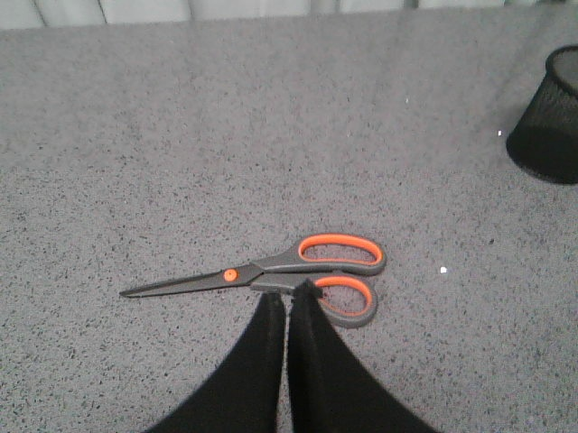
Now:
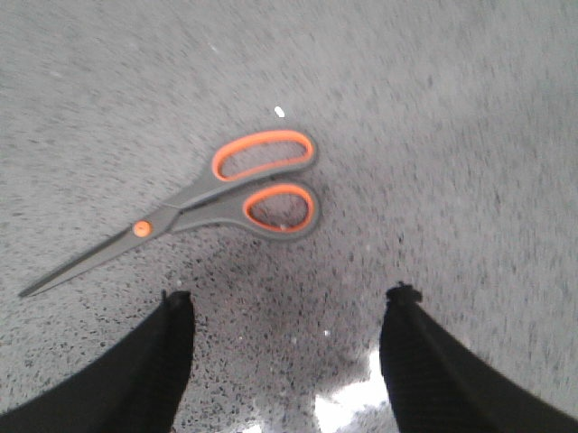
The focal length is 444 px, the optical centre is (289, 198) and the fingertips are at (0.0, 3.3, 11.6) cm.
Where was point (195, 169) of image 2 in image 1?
[283, 247]
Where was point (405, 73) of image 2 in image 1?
[471, 229]
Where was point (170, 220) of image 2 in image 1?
[252, 276]
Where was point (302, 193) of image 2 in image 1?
[364, 290]
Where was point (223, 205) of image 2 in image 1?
[298, 277]
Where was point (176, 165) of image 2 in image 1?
[270, 240]
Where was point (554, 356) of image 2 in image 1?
out of view
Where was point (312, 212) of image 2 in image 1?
[369, 306]
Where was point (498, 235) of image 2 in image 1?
[533, 385]
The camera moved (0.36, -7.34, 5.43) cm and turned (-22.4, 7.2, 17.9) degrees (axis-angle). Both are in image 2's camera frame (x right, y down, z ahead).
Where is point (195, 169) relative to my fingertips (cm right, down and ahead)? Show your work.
Same point in image 1: (283, 247)
Lens distortion: small
With the camera's turn undone = (283, 247) rotated by (22.4, -7.2, -17.9) degrees = (214, 81)
Parallax in y = 81 - 169 = -88 px
Pixels from centre = 81 - 198 = -117 px
Depth = (focal length * move down - pixels from centre * move ahead) / parallax = (444 * (-7.34) - (-117) * 5.43) / (-88) = (-3258.96 - (-635.31)) / (-88) = -2623.65 / (-88) = 29.8 cm
Right of the camera = (x - centre x) * depth / focal length = (195 - 289) * 29.8 / 444 = -6.3 cm
Down from the camera = (y - centre y) * depth / focal length = (169 - 198) * 29.8 / 444 = -1.9 cm
Offset = (right, down, depth) - fingertips = (-6.3, -1.9, 29.8) - (0.0, 3.3, 11.6) = (-6.3, -5.2, 18.2) cm
Between the fingers? no
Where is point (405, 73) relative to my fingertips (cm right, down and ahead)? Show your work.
Same point in image 1: (471, 229)
Lens distortion: small
With the camera's turn undone = (471, 229) rotated by (22.4, -7.2, -17.9) degrees = (393, 3)
Parallax in y = 3 - 73 = -70 px
Pixels from centre = 3 - 198 = -195 px
Depth = (focal length * move down - pixels from centre * move ahead) / parallax = (444 * (-7.34) - (-195) * 5.43) / (-70) = (-3258.96 - (-1058.85)) / (-70) = -2200.11 / (-70) = 31.4 cm
Right of the camera = (x - centre x) * depth / focal length = (405 - 289) * 31.4 / 444 = 8.2 cm
Down from the camera = (y - centre y) * depth / focal length = (73 - 198) * 31.4 / 444 = -8.8 cm
Offset = (right, down, depth) - fingertips = (8.2, -8.8, 31.4) - (0.0, 3.3, 11.6) = (8.2, -12.1, 19.8) cm
Between the fingers? no
